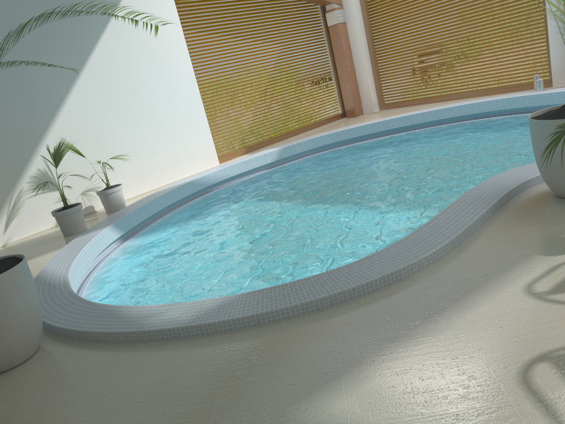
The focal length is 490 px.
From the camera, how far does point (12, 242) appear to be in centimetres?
716

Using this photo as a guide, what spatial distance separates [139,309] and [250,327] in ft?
3.11

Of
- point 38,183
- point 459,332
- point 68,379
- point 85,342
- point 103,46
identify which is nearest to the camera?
point 459,332

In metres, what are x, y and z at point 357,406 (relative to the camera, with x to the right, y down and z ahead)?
(0.32, 0.83, 2.10)

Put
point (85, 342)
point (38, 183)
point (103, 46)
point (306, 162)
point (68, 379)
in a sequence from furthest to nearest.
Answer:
1. point (306, 162)
2. point (103, 46)
3. point (38, 183)
4. point (85, 342)
5. point (68, 379)

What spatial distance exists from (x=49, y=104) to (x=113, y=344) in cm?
549

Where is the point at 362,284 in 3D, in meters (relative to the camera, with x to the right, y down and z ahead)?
(0.50, 0.45, 3.02)

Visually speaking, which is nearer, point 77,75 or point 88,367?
point 88,367

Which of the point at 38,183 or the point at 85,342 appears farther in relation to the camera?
the point at 38,183

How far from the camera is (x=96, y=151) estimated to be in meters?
7.97

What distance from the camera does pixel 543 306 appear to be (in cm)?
247

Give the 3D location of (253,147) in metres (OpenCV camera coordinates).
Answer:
(-0.61, -1.37, 10.38)

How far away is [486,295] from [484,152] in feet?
15.0

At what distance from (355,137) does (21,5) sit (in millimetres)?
6081

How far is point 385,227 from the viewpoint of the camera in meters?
4.86

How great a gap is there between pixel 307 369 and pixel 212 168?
7384 mm

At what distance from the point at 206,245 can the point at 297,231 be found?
111cm

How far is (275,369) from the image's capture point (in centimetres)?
251

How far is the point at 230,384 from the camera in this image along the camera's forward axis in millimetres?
2469

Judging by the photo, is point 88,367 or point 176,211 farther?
point 176,211

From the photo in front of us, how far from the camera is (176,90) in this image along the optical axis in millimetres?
8895

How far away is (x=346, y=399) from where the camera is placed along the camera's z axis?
7.06 feet

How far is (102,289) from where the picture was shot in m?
5.10
